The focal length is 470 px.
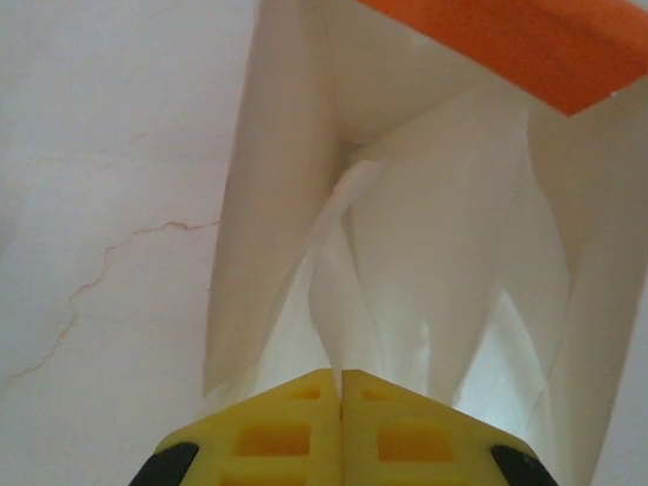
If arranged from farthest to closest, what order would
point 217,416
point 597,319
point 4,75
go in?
point 597,319 > point 4,75 > point 217,416

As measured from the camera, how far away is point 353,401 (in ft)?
0.252

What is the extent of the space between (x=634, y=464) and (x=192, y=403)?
0.598 feet

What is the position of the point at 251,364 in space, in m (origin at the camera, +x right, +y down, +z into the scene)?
(-0.027, 0.046, 0.179)

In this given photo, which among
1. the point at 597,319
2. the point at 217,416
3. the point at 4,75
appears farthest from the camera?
the point at 597,319

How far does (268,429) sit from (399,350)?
123mm

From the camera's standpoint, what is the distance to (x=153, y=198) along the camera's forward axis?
176 millimetres

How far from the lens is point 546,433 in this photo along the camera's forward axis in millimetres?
193

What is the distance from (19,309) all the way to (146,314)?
0.045 metres

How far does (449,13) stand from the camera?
6.0 cm

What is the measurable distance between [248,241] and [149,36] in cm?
8.7

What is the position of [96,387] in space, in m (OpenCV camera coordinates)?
(-0.084, 0.053, 0.174)

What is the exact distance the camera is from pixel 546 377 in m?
0.193

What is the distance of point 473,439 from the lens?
6.5 centimetres

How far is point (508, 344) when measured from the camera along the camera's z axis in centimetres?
19.2

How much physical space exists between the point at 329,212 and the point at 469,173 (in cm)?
6.0

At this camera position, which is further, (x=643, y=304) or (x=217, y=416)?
(x=643, y=304)

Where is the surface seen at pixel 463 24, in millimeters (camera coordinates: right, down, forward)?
(19, -29, 60)

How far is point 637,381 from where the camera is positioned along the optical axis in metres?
0.193

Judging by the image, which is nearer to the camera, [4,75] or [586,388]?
[4,75]

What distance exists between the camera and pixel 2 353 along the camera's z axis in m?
0.172

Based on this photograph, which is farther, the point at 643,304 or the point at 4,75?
the point at 643,304

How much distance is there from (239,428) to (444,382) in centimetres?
13.7
